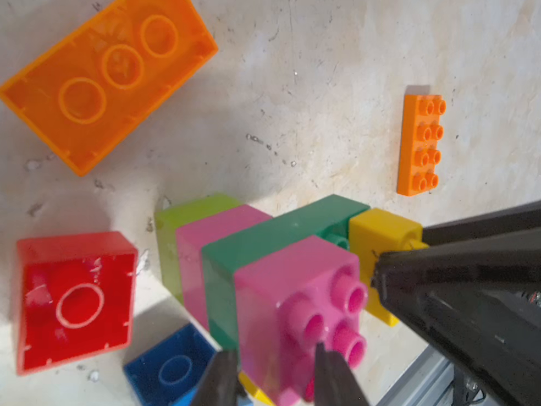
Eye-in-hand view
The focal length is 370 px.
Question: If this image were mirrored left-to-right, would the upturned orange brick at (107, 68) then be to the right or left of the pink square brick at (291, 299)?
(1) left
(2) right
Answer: 2

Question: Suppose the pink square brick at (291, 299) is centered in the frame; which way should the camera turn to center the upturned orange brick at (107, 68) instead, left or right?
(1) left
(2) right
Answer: 1

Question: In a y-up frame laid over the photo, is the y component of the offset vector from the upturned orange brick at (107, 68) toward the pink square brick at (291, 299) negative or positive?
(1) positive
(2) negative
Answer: 2

